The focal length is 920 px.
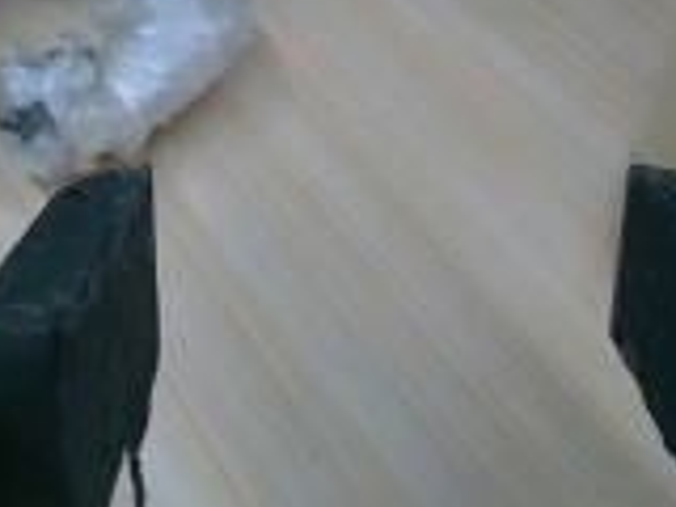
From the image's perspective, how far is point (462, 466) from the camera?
198 mm

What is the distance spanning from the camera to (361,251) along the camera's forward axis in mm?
224

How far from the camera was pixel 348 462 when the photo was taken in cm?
19.8

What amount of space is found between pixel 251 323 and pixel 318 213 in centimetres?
3.4

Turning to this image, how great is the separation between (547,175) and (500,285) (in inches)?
1.38

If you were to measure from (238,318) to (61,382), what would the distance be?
14.5 centimetres

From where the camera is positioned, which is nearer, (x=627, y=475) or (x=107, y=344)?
(x=107, y=344)

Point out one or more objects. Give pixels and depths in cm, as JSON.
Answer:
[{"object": "wad", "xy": [120, 52], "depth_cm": 22.2}]

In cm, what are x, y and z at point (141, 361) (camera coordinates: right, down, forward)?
(-1.9, 1.0, 9.0)

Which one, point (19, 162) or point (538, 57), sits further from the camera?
point (538, 57)

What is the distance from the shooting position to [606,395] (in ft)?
0.68

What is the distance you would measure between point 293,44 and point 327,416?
4.30 inches

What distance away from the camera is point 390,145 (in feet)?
0.78

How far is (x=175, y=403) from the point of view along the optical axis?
20.3 cm

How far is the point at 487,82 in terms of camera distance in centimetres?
25.1

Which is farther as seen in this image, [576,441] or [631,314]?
[576,441]

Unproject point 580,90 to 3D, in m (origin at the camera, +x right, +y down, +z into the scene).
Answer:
(0.066, -0.045, 0.250)

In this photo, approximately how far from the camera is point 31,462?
0.229 feet
